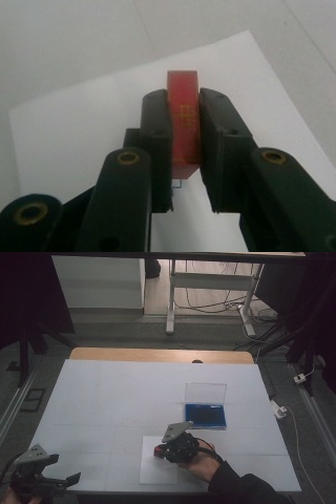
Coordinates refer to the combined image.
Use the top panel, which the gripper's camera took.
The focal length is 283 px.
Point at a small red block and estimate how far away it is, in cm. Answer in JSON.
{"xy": [183, 117], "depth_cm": 9.6}
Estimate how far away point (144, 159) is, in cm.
7.1
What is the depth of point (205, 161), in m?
0.09
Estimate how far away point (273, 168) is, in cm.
6.7
